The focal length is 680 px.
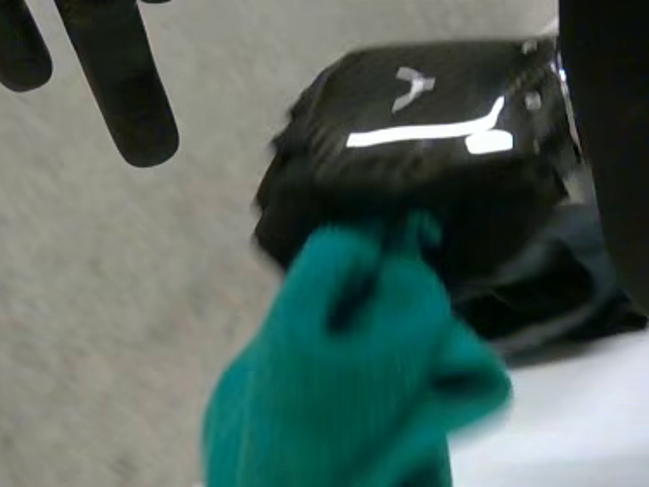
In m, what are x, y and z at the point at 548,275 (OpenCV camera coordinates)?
(0.181, 0.026, 0.561)

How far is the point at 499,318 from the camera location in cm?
61.2

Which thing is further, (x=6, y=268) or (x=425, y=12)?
(x=425, y=12)

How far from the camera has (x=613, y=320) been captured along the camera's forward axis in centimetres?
55.2

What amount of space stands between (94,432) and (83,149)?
0.990ft

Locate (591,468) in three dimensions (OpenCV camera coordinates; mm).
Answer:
(168, 142, 437)

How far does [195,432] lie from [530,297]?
0.39 m

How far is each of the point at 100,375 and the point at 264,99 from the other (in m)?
0.46

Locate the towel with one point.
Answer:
(337, 460)

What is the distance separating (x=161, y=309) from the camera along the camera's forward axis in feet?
2.46

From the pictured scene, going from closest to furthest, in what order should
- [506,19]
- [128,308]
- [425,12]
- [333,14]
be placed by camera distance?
1. [128,308]
2. [333,14]
3. [425,12]
4. [506,19]

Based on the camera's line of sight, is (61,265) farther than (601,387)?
Yes

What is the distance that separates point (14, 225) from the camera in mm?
653

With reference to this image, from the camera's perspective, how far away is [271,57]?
986 mm

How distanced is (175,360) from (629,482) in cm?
48.2

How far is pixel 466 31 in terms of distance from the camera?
4.695ft

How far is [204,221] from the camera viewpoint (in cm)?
82.2

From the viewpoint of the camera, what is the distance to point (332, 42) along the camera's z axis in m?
1.10
